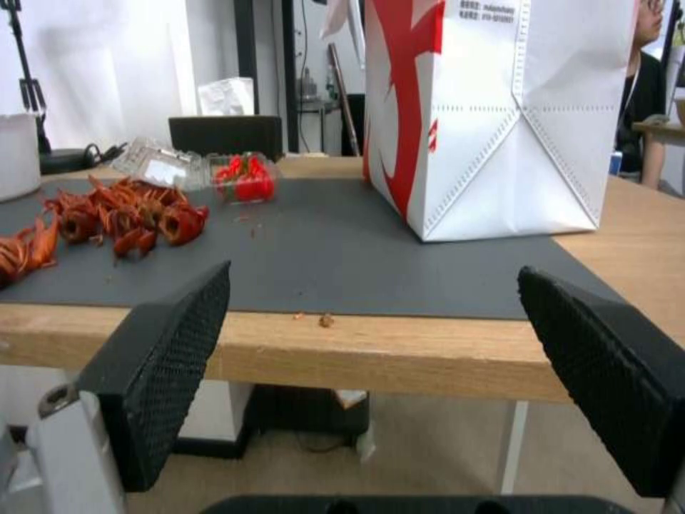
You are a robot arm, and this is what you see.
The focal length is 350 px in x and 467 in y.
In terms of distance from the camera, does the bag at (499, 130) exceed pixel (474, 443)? No
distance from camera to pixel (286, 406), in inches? Roughly 50.3 inches
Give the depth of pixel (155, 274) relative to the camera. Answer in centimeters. Roughly 29.9 centimeters
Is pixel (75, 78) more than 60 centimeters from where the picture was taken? Yes
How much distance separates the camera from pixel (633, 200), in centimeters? Roughly 47.2 centimeters
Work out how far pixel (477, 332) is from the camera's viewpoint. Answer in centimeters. Roughly 21.7 centimeters
